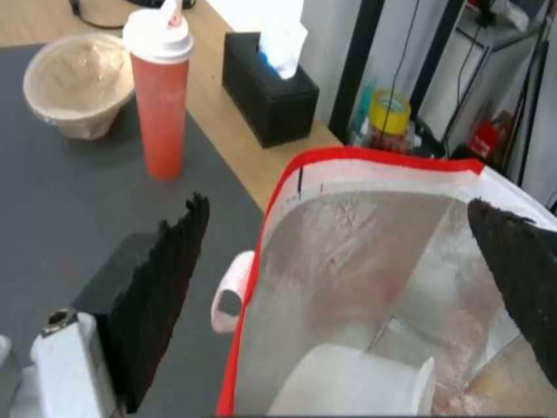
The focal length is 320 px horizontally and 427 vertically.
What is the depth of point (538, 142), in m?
2.366
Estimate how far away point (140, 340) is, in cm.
7.8
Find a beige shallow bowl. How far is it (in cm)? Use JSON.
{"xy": [72, 83], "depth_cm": 56.0}
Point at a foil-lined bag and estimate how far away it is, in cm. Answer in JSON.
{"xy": [367, 170], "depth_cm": 22.3}
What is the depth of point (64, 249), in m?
0.425
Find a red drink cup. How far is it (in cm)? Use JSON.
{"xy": [159, 104], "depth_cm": 45.3}
